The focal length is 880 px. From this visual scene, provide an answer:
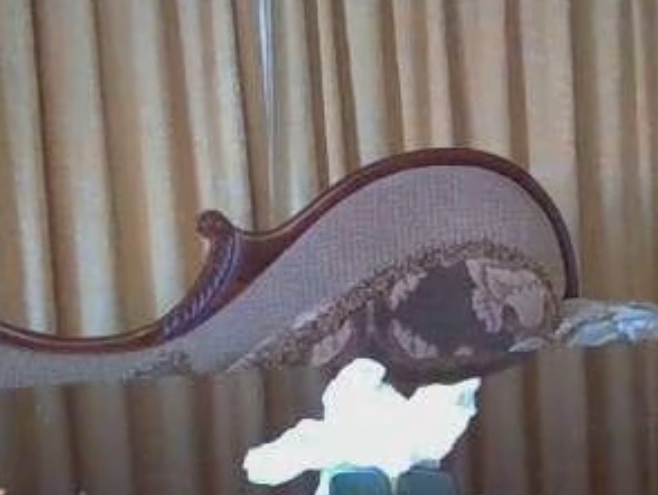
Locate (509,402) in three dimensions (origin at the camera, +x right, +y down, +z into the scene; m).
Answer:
(0.125, 0.107, 0.600)

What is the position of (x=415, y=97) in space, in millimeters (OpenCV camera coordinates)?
(250, -431, 2542)

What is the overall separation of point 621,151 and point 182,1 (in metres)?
1.33

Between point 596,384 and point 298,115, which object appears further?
point 298,115

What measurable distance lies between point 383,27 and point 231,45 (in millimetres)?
439

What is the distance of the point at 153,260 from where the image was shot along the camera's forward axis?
2.50 metres

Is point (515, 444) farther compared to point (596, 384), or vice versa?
point (596, 384)

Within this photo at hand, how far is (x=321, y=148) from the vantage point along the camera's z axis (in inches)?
98.24

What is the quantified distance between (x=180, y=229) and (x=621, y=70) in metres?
1.36

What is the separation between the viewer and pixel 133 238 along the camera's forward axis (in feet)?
8.16

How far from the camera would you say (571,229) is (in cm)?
254.4

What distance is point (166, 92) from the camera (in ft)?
8.10

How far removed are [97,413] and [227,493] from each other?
0.757 feet

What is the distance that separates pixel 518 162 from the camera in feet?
8.37

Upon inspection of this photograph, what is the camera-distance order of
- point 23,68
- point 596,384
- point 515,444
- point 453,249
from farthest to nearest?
point 23,68 → point 453,249 → point 596,384 → point 515,444

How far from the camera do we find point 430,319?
1.69 metres

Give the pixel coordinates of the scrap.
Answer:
(361, 426)

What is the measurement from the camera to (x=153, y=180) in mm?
2478
